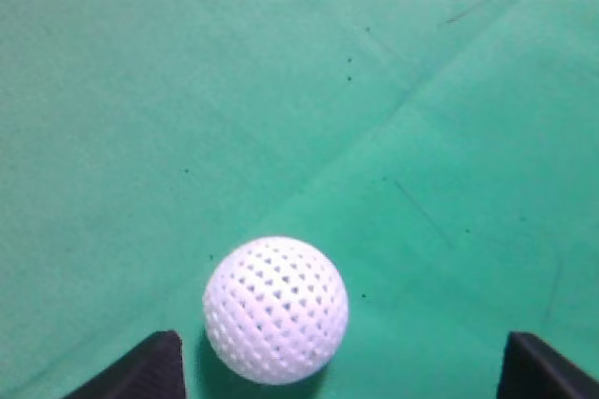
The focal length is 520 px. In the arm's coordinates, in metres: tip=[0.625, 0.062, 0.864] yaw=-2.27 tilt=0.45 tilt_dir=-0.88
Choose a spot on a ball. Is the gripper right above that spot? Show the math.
Ball: pixel (275, 295)
Where the gripper would land: (341, 361)
Error right in the picture ≈ -0.016 m
Error up in the picture ≈ 0.018 m
Picture right, in the arm's axes = (cos(yaw), sin(yaw)) = (cos(-2.27), sin(-2.27)) = (-0.644, -0.765)
Picture up, in the arm's axes = (-sin(yaw), cos(yaw)) = (0.765, -0.644)
Move = error right × picture right + error up × picture up = -0.016 × (-0.644, -0.765) + 0.018 × (0.765, -0.644) = (0.024, 0.001) m
Target = tip + move = (0.625, 0.062) + (0.024, 0.001) = (0.649, 0.063) m
Length of the move = √(0.024² + 0.001²) = 0.024 m
Lined up (within 0.02 m)? 0.024 ≥ 0.02, so no
